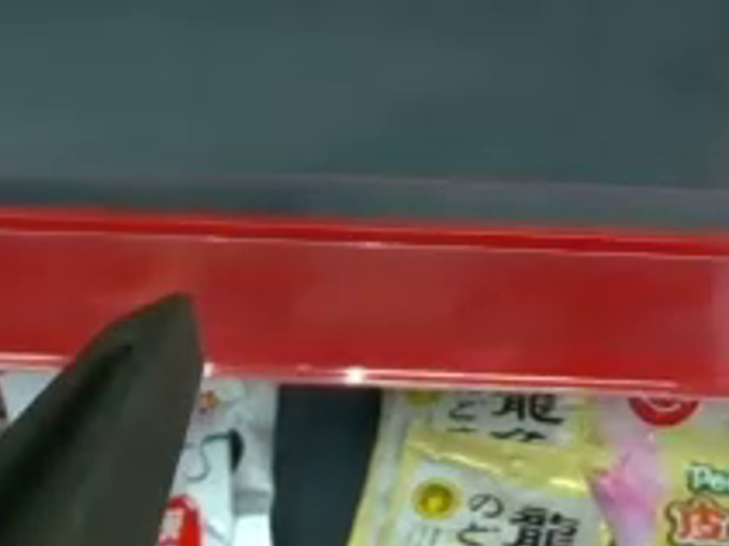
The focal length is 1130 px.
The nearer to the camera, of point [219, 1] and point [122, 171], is point [122, 171].
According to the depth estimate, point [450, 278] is 25.5 cm from the camera.
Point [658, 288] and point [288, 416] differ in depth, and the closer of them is point [658, 288].
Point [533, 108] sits 27.1 cm from the camera.
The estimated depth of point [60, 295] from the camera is 27.8 cm.
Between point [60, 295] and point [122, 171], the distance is 3.3 cm.
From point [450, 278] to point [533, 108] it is 4.8 cm.
